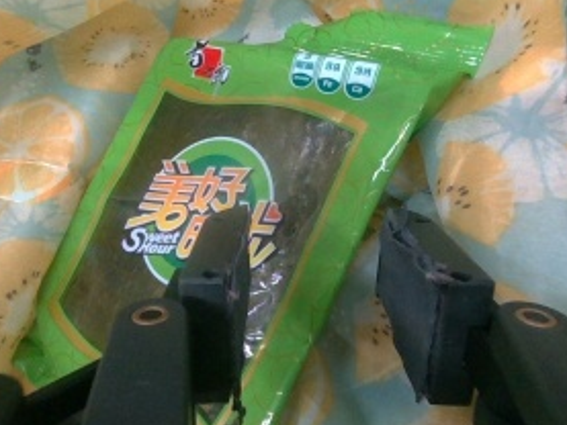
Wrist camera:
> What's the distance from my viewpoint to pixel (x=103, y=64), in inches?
6.8 inches
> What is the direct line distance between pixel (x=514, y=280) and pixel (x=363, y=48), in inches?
3.3 inches
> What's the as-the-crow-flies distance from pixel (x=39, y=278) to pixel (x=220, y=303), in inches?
4.2 inches
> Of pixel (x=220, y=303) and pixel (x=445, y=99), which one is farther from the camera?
pixel (x=445, y=99)
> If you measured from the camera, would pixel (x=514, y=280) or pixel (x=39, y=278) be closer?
pixel (x=514, y=280)
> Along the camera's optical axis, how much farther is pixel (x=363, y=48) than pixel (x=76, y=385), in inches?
2.7 inches
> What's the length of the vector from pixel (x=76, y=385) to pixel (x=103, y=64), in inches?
5.6 inches
